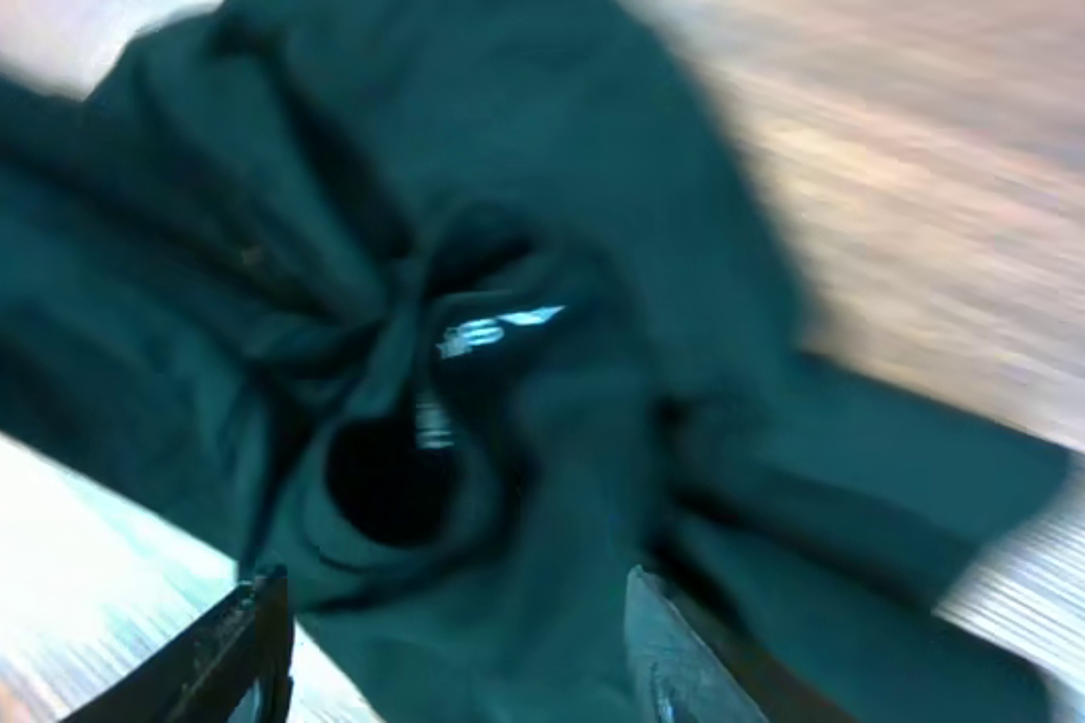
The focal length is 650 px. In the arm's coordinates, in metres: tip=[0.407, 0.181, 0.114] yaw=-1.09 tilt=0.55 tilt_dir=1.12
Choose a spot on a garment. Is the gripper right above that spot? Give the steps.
Garment: pixel (362, 284)
Going straight down, the gripper lands at: (601, 475)
Gap right in the picture ≈ -0.084 m
Gap up in the picture ≈ 0.062 m
Picture right, in the arm's axes = (cos(yaw), sin(yaw)) = (cos(-1.09), sin(-1.09)) = (0.462, -0.887)
Picture up, in the arm's axes = (-sin(yaw), cos(yaw)) = (0.887, 0.462)
Move = gap right · picture right + gap up · picture up = -0.084 · (0.462, -0.887) + 0.062 · (0.887, 0.462) = (0.016, 0.103) m
Target = tip + move = (0.407, 0.181) + (0.016, 0.103) = (0.423, 0.284) m
Length of the move = √(0.016² + 0.103²) = 0.104 m
Lined up (within 0.02 m)? 0.104 ≥ 0.02, so no
